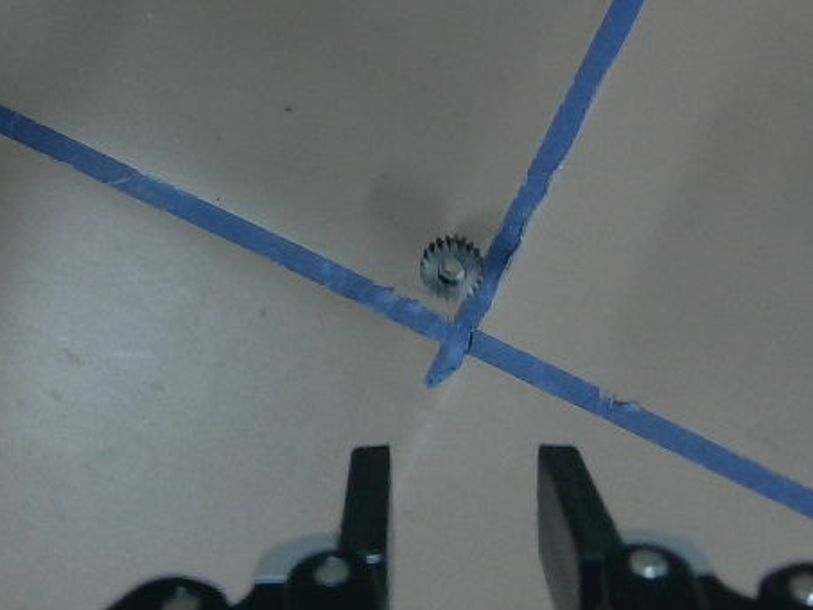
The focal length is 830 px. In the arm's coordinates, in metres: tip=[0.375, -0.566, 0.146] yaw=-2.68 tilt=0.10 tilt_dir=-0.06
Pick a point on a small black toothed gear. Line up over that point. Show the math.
Small black toothed gear: at (453, 259)
Going straight down, the gripper lands at: (471, 338)
Error right in the picture ≈ -0.006 m
Error up in the picture ≈ 0.030 m
Picture right, in the arm's axes = (cos(yaw), sin(yaw)) = (cos(-2.68), sin(-2.68)) = (-0.895, -0.445)
Picture up, in the arm's axes = (-sin(yaw), cos(yaw)) = (0.445, -0.895)
Move = error right * picture right + error up * picture up = -0.006 * (-0.895, -0.445) + 0.030 * (0.445, -0.895) = (0.019, -0.024) m
New position = tip + move = (0.375, -0.566) + (0.019, -0.024) = (0.394, -0.590) m
Length of the move = sqrt(0.019^2 + (-0.024)^2) = 0.031 m
Already lined up (within 0.02 m)? 0.031 >= 0.02, so no
